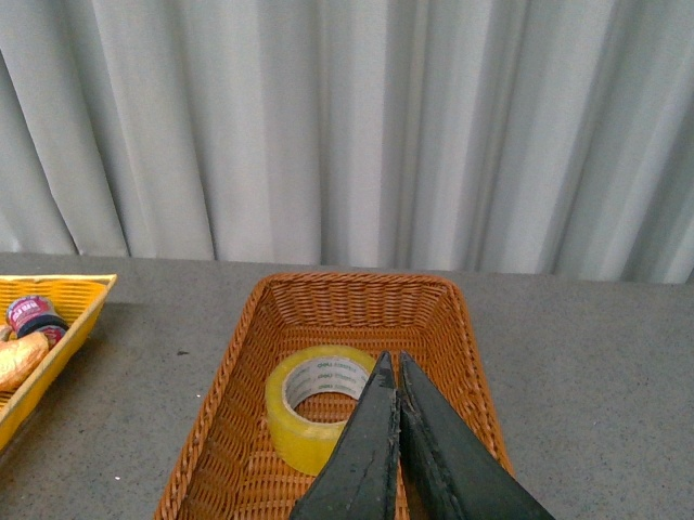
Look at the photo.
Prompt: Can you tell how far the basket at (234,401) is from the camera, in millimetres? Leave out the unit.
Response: 389

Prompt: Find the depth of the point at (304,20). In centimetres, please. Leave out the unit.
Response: 51

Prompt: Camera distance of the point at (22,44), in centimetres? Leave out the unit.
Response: 52

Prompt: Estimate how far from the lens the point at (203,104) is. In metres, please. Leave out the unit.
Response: 0.58

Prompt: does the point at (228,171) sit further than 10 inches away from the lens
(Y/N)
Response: Y

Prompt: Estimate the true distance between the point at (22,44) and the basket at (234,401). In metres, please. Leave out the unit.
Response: 0.50

